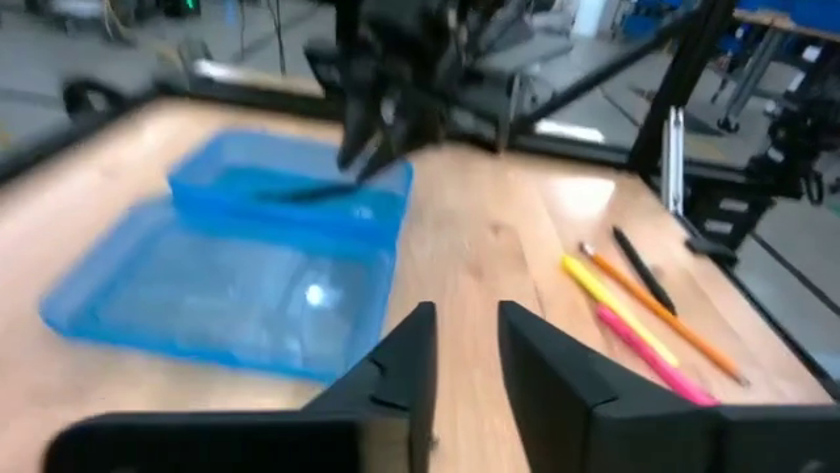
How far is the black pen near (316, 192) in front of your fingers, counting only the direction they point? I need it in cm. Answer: approximately 34.3 centimetres
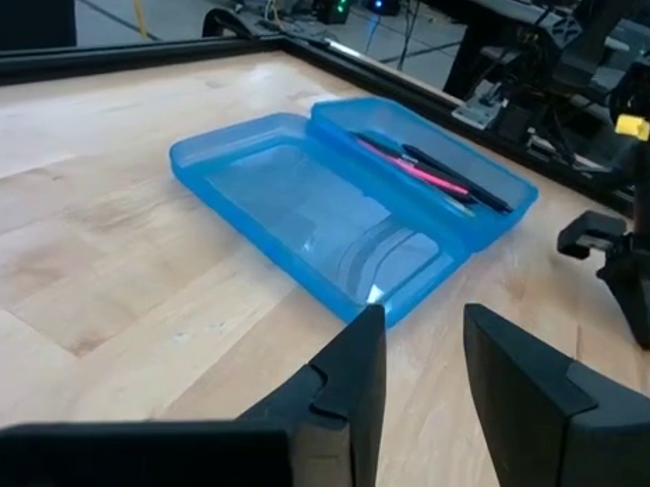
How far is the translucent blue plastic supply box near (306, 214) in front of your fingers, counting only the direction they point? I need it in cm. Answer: approximately 24.0 centimetres
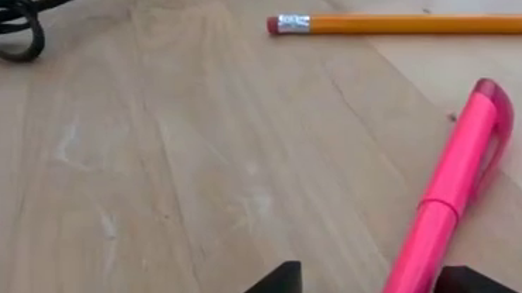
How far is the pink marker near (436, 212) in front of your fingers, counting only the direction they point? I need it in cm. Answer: approximately 0.7 centimetres
